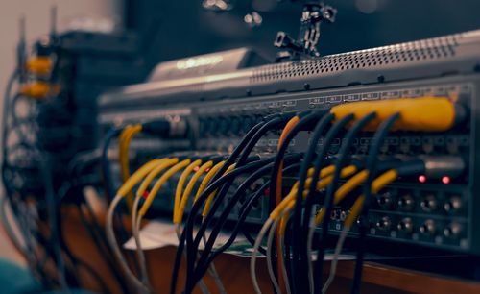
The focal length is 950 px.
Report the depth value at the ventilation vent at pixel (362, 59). Around 1.165 m.
